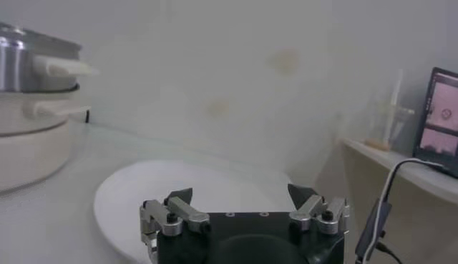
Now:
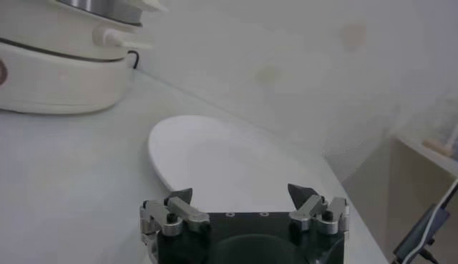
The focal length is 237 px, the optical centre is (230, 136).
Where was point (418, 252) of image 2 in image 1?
[374, 247]
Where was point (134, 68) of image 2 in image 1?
[86, 122]
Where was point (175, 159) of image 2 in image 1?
[126, 211]
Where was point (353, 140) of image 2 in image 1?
[308, 152]
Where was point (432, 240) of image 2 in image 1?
[383, 232]
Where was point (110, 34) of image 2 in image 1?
[41, 107]
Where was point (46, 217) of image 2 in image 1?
out of view
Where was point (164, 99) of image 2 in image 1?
[118, 149]
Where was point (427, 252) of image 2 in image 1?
[381, 244]
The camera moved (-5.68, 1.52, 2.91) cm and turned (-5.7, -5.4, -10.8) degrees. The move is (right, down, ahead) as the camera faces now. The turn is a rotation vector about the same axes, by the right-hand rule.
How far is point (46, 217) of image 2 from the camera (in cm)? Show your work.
In image 1: out of view, so can't triangulate
Depth: about 20.3 cm
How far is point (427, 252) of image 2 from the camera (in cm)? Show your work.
In image 1: (381, 244)
Lens distortion: small
Corrected for the turn = (381, 244) rotated by (5.7, 5.4, 10.8) degrees = (384, 251)
Shift in x = 384 - 427 = -43 px
Pixels from centre = 384 - 230 = 154 px
Depth = (focal length * move right - pixels from centre * move ahead) / shift = (237 * (-5.68) - 154 * 2.91) / (-43) = (-1346.16 - 448.14) / (-43) = -1794.3 / (-43) = 41.7 cm
